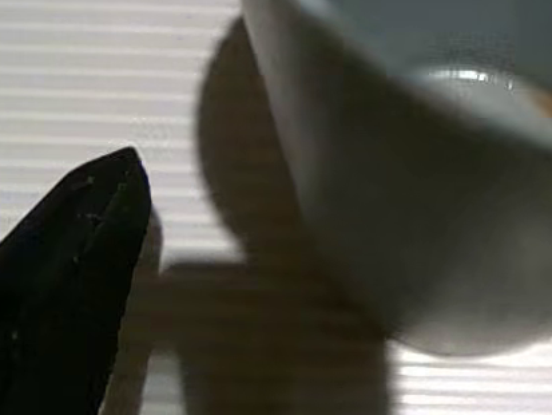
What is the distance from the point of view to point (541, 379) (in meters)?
0.15

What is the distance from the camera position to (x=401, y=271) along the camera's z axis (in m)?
0.10

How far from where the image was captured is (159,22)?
189mm

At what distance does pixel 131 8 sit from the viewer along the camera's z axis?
190 millimetres

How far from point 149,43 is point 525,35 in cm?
7.8

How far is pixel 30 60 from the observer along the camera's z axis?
0.611 feet

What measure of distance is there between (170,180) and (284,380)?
4.6 centimetres

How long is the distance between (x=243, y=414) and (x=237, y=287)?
0.02 meters

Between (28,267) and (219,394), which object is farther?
(219,394)

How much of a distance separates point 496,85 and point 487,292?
0.08 m

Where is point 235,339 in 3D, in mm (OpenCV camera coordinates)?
(-7, 24, 161)

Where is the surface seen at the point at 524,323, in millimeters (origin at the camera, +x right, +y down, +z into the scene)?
(33, 15, 111)

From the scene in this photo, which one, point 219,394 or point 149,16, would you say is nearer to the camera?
point 219,394

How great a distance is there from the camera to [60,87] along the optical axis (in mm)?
184

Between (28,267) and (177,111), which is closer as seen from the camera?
(28,267)

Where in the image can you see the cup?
(467,240)

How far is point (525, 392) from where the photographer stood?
6.05 inches

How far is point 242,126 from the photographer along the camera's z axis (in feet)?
0.58
